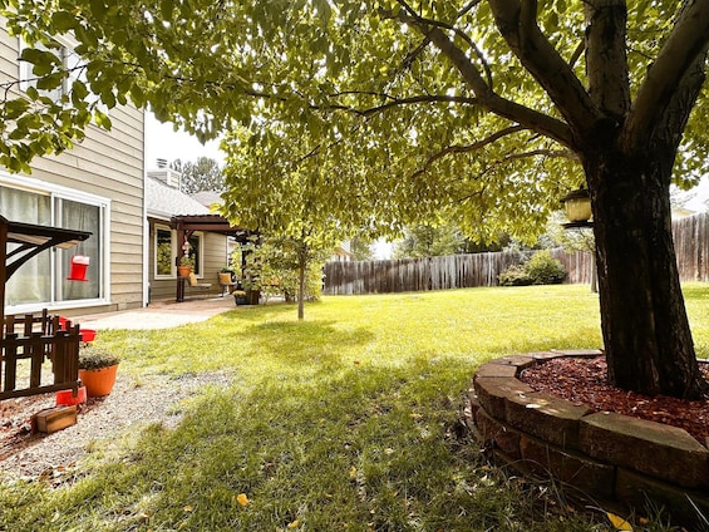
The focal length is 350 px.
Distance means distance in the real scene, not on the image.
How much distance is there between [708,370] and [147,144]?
10.5 metres

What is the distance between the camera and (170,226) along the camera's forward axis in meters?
10.7

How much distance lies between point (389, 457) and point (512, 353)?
2800mm

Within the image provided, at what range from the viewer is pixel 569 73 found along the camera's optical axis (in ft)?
7.01

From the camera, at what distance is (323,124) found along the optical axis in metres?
2.53

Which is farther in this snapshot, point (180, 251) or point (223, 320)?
point (180, 251)

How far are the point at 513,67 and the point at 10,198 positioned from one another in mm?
7423

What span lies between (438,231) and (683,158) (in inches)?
789

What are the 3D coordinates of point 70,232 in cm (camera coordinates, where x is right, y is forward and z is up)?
(-232, 289, 26)

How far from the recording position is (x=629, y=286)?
6.99 ft

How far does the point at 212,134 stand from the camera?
243cm

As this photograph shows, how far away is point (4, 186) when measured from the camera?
5.59 metres

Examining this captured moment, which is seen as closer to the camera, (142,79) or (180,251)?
(142,79)

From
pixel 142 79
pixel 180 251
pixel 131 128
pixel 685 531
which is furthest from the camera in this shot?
pixel 180 251

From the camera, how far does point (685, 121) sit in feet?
7.47

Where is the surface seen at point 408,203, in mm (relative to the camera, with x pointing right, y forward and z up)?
(609, 3955, 691)

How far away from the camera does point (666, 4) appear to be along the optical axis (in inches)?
122

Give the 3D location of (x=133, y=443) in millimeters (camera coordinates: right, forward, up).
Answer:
(-1625, 2535, -1312)

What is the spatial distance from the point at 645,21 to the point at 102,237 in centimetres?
902

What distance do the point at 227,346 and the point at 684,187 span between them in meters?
6.32

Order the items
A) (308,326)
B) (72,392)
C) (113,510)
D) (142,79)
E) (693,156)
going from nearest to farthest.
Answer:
(113,510) → (142,79) → (72,392) → (693,156) → (308,326)

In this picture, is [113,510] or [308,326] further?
[308,326]

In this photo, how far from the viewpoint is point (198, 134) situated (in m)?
2.47
